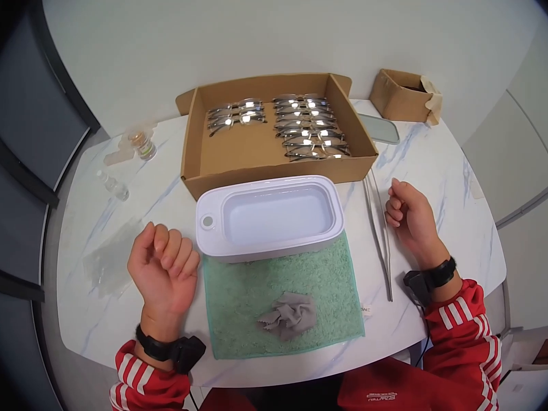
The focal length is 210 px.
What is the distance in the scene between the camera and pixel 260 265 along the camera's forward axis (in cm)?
33.1

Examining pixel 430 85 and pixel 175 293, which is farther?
pixel 430 85

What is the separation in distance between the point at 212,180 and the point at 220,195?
2.9 cm

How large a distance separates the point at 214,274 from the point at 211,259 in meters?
0.025

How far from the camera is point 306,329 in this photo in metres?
0.279

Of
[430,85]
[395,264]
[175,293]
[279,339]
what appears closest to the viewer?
[175,293]

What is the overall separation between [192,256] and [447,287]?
1.309ft

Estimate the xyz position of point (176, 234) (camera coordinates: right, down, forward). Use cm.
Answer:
(-12.9, 3.7, 25.4)

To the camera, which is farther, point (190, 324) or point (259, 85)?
point (259, 85)

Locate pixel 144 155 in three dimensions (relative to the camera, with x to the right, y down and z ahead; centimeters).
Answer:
(-30.6, -11.7, 41.6)

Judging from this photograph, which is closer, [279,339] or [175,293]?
[175,293]

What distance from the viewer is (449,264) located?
0.241 meters

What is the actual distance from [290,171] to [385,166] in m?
0.234

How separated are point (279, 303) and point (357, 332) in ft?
0.454

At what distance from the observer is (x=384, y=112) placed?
0.454 metres

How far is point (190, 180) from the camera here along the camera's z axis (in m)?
0.309

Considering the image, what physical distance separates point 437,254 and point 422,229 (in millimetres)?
53

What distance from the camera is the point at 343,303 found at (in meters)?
0.298

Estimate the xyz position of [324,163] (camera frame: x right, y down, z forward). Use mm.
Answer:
(79, -67, 325)

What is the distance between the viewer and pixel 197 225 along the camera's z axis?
11.28 inches

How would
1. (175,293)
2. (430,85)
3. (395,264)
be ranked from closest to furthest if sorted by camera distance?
1. (175,293)
2. (395,264)
3. (430,85)

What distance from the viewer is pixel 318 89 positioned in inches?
19.19

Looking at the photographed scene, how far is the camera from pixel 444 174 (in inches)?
15.63
